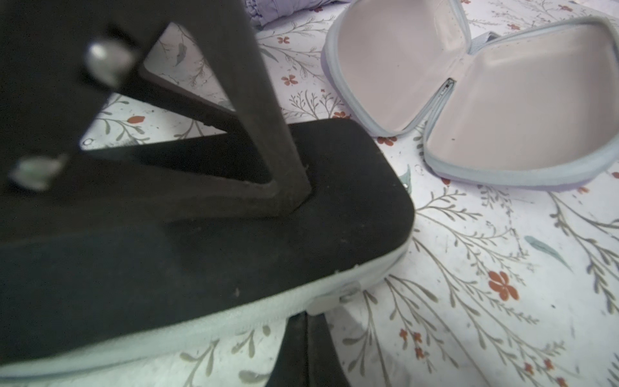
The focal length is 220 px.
The actual distance between the surface at <250, 271> and the surface at <197, 292> is close to 0.017m.
The depth of the surface at <141, 286> is 0.068m.
Along the camera's viewing axis, the surface at <197, 292> is 0.070m out.
The real-world distance between the surface at <457, 67> and the surface at <197, 280> is approximately 0.251m.
Between the surface at <282, 27> and the surface at <250, 271>, the one more in the foreground is the surface at <250, 271>.
